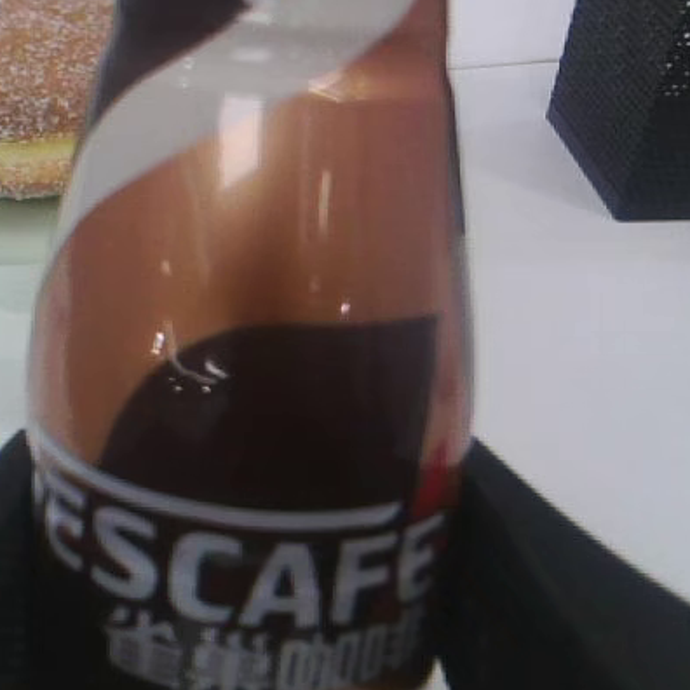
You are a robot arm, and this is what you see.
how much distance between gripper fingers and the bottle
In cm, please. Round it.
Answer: 5
